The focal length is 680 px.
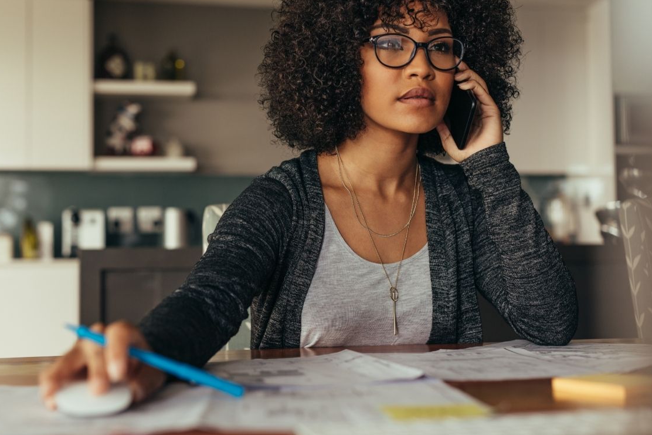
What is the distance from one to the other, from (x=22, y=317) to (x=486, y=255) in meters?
3.28

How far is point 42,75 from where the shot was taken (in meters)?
4.00

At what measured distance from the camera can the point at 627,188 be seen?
1.13 feet

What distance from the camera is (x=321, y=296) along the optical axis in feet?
3.71

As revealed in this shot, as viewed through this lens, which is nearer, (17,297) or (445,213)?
(445,213)

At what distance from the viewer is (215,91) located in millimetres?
4434

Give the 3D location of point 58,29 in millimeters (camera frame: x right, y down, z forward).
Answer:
(-1559, -1096, 3996)

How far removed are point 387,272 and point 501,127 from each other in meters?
0.35

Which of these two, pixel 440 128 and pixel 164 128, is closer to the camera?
pixel 440 128

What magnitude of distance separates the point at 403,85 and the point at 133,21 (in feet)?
11.6

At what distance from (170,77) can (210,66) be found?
312 millimetres

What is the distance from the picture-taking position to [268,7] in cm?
448

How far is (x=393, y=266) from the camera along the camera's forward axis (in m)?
1.19

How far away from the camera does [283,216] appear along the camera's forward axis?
1114 mm

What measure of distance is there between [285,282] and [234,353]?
0.74 feet

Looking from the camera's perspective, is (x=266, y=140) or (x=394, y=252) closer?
(x=394, y=252)

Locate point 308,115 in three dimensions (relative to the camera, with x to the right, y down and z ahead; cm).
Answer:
(-3, -20, 133)

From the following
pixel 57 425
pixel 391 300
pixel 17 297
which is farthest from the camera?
pixel 17 297

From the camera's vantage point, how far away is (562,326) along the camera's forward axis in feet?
3.38

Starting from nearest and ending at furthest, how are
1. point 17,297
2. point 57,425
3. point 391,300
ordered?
point 57,425, point 391,300, point 17,297

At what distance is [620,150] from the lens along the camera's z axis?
419cm

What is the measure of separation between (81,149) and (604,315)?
4.02 m

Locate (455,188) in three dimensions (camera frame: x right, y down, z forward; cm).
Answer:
(25, -6, 133)
